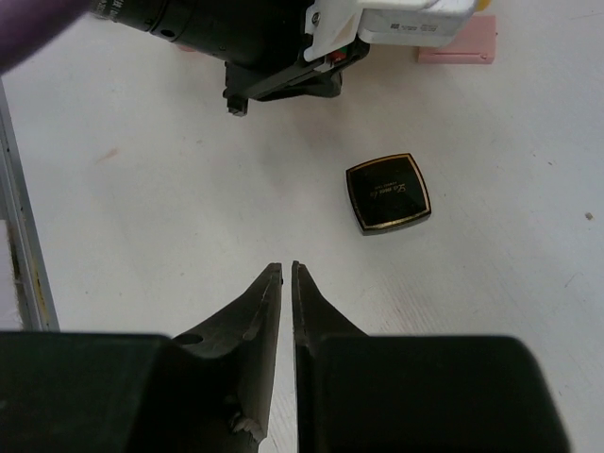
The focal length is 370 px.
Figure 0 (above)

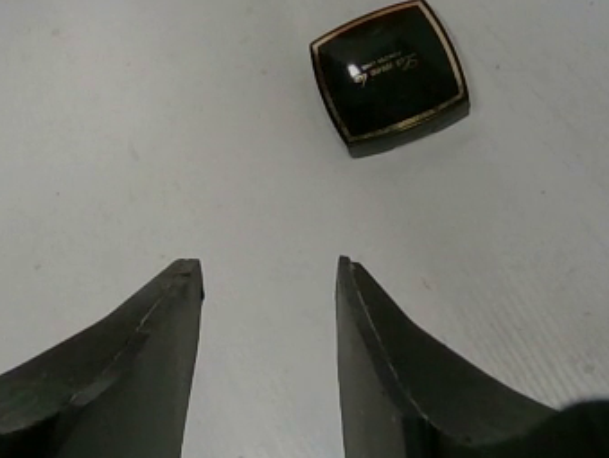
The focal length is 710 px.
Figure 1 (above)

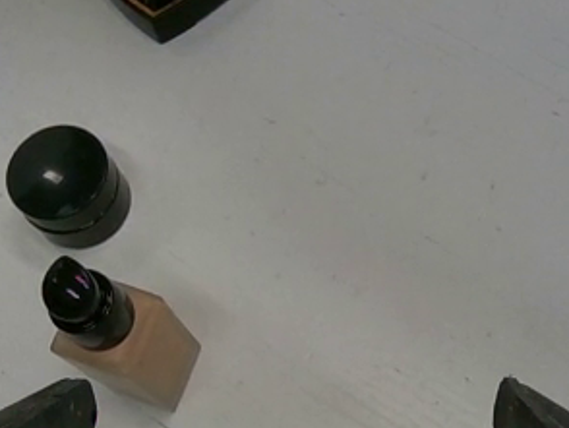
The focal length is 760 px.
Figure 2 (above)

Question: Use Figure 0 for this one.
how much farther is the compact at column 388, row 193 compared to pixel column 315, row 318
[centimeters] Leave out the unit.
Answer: 24

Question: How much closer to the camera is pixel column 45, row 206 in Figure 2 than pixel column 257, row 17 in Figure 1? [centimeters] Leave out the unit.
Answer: 6

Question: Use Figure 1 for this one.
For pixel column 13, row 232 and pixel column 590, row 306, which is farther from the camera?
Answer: pixel column 13, row 232

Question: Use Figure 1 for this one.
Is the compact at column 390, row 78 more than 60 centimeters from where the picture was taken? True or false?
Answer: False

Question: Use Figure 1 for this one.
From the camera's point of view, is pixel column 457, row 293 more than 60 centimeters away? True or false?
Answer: False

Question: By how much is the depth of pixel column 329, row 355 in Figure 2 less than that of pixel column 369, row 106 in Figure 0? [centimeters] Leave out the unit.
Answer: 6

